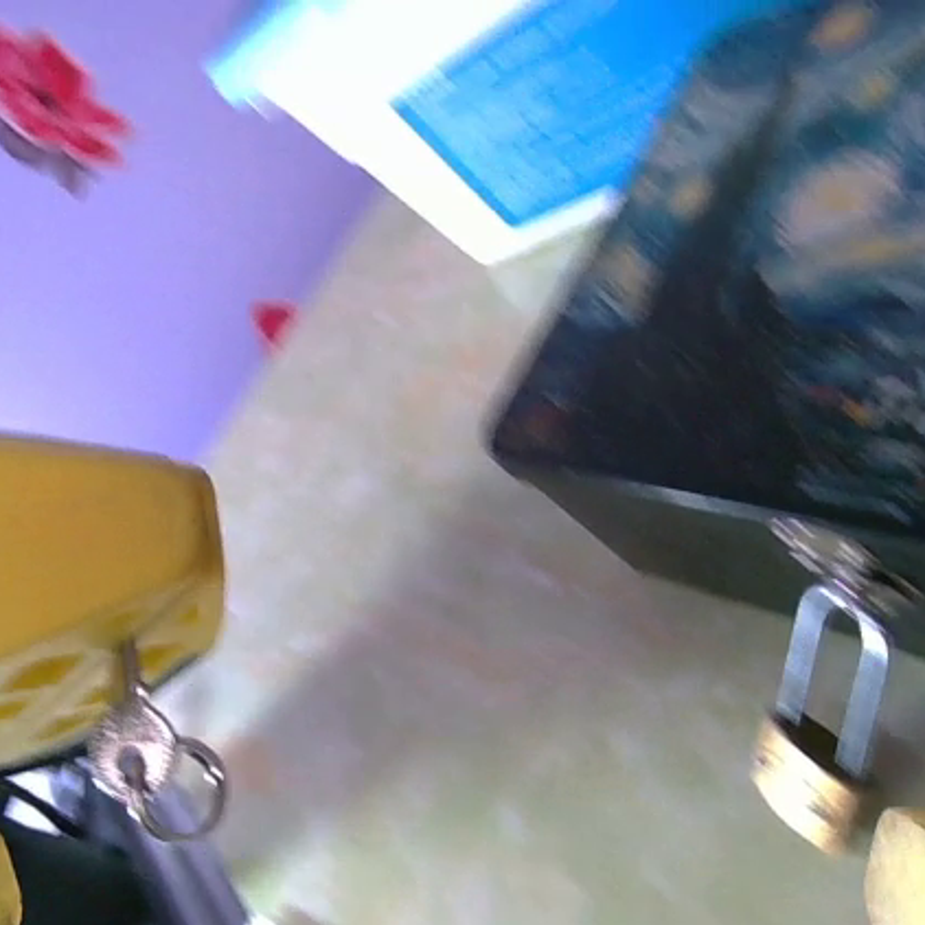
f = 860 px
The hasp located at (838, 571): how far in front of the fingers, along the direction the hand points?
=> I'd say 0.102 metres.
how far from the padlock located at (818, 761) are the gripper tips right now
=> Looks like 0.159 metres.
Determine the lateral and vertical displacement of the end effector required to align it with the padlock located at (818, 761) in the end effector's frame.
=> Go 0.099 metres to the right and 0.072 metres down.
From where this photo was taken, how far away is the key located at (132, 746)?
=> 0.122 metres or so.
